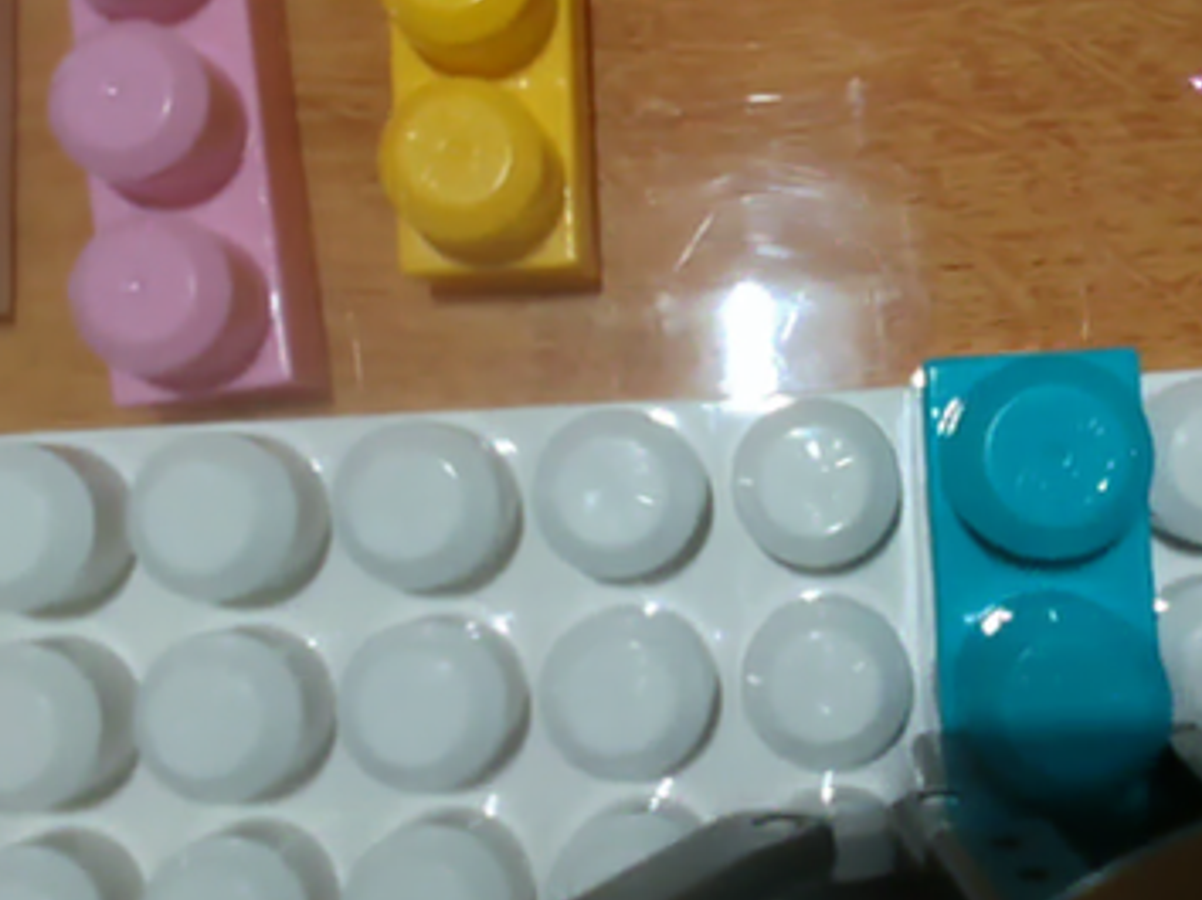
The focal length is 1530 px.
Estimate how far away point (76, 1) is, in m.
0.267
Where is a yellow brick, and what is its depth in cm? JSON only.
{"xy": [497, 202], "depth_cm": 24.5}
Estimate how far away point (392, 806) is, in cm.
24.3
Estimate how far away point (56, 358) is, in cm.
28.2
